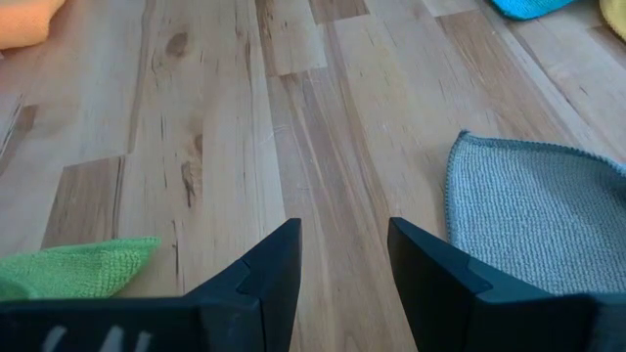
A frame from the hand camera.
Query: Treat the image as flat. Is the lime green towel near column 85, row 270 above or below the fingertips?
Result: below
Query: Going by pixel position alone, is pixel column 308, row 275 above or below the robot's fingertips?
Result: below
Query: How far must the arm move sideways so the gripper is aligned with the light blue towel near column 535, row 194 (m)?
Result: right 0.097 m
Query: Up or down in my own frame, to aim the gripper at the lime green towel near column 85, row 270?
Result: down
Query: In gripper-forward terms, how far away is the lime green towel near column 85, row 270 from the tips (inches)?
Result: 0.9 in
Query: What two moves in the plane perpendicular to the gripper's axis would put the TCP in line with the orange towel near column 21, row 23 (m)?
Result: left 0.239 m and up 0.081 m
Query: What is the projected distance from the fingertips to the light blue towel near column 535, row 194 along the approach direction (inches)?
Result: 1.9 in
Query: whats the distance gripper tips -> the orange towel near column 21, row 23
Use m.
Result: 0.306 m
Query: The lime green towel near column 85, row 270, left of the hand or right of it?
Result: left
